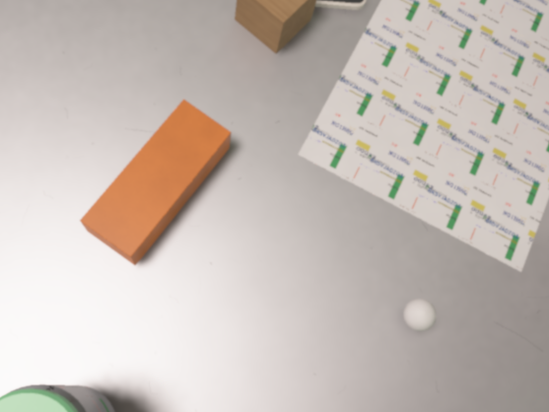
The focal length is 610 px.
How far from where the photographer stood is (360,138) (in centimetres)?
52.1

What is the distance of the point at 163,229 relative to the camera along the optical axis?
0.474 m

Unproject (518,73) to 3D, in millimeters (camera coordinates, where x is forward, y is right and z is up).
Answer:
(560, 225, 122)

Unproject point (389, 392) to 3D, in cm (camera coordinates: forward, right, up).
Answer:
(46.4, 8.8, -14.2)

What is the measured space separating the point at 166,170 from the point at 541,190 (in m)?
0.322

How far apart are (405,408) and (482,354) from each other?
7.7cm

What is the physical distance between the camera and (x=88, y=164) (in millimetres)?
486

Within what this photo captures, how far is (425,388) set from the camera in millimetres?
468

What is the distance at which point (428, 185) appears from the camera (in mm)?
517

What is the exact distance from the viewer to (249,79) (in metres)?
0.525

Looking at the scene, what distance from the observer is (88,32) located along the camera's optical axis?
1.702 feet

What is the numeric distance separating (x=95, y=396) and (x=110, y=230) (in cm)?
11.4

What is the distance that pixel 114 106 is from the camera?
1.649 ft

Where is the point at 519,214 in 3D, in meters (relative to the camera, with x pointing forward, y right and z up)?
(0.520, 0.210, -0.007)

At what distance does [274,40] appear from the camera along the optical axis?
520mm

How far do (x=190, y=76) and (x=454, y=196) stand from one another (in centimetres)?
24.6
